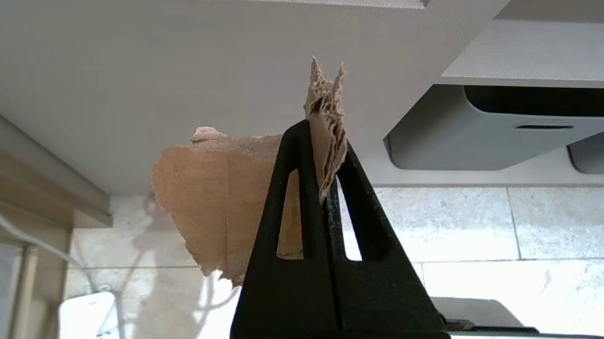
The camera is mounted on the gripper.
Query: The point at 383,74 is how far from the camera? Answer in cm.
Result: 35.6cm
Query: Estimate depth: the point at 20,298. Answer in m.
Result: 0.599m
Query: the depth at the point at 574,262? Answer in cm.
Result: 85.4cm
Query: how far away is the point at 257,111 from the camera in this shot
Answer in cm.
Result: 41.6cm
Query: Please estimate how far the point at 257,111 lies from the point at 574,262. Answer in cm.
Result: 77.0cm
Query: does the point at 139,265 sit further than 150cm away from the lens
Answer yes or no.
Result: no
